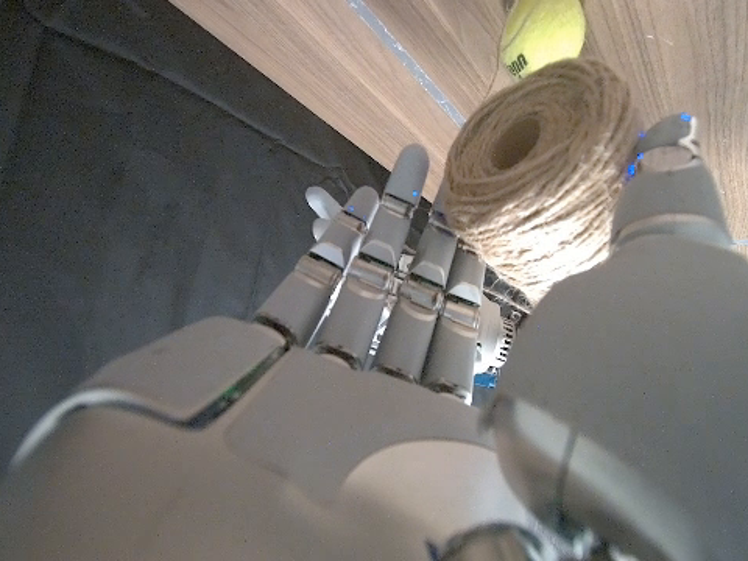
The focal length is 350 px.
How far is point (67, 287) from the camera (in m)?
0.441
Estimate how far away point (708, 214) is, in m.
0.074
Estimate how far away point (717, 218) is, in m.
0.074
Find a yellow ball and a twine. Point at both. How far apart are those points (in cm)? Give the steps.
Yellow ball: pixel (547, 22), depth ≈ 26.8 cm
Twine: pixel (539, 155), depth ≈ 10.3 cm
Gap across the image ≈ 16.9 cm
Depth gap = 26.8 − 10.3 = 16.5 cm
Straight-line distance = √(gap across the image² + depth gap²) = √(16.9² + 16.5²) = 23.6 cm
